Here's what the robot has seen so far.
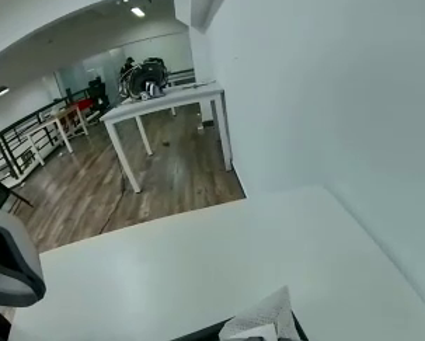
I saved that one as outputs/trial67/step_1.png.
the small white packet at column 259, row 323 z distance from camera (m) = 0.099
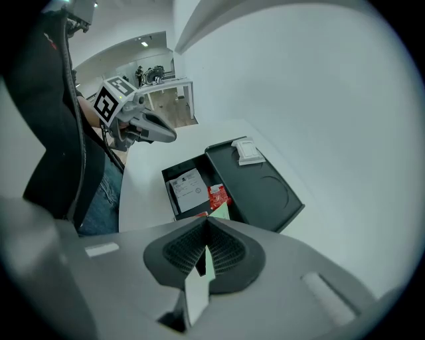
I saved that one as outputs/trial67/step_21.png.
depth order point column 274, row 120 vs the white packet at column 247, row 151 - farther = point column 274, row 120
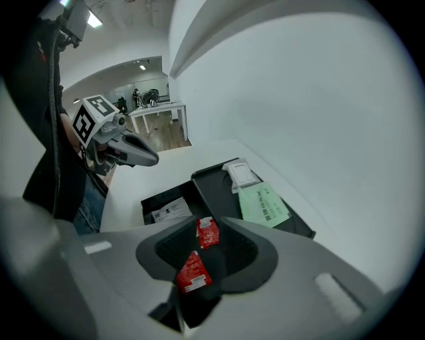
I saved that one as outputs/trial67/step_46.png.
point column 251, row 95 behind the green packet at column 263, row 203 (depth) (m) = 0.198
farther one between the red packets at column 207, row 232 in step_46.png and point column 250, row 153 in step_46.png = point column 250, row 153 in step_46.png
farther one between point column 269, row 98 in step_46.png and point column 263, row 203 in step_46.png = point column 269, row 98 in step_46.png
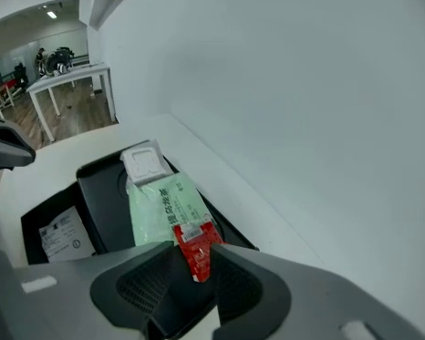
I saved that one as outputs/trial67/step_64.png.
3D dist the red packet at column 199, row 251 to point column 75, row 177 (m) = 0.307
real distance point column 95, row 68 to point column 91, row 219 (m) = 2.057
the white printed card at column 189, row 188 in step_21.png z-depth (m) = 0.255
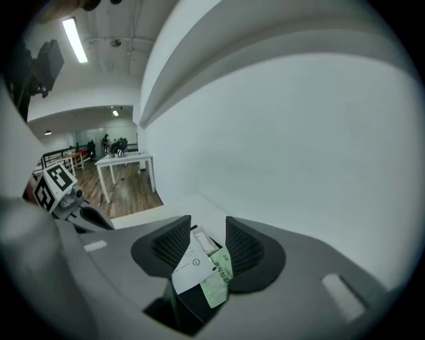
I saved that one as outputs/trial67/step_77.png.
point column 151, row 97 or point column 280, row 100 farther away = point column 151, row 97
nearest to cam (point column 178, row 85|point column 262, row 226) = point column 262, row 226
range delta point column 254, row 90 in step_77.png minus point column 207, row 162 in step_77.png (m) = -0.223
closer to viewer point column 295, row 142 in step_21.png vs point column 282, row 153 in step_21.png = point column 295, row 142 in step_21.png
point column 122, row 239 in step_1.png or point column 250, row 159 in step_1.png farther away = point column 250, row 159 in step_1.png
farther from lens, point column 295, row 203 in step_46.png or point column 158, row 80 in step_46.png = point column 158, row 80 in step_46.png
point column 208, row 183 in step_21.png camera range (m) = 0.271
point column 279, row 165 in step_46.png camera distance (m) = 0.337
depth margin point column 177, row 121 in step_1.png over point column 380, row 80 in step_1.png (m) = 3.855
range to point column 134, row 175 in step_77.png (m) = 2.639
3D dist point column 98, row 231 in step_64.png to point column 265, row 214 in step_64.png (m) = 0.299
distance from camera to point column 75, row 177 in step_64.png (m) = 0.217
